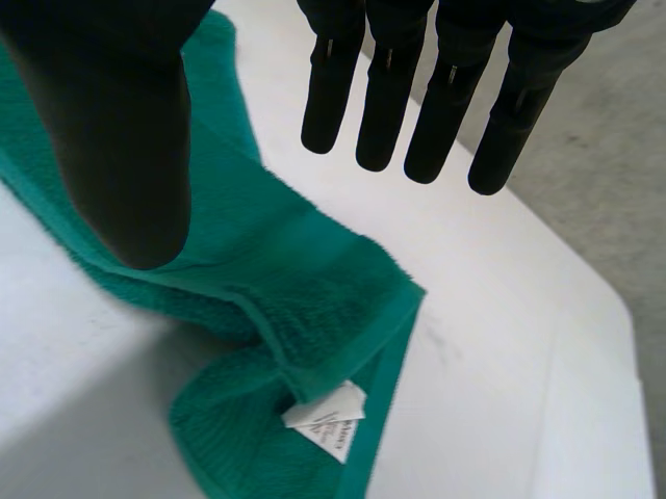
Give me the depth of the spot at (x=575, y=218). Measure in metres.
0.594 metres

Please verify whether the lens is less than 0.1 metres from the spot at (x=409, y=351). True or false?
false

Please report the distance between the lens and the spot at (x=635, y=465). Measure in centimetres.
36.2 centimetres

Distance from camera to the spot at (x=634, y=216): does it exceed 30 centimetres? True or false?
true

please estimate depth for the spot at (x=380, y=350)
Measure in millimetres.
281 millimetres

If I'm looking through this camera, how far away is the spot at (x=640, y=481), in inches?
13.9 inches

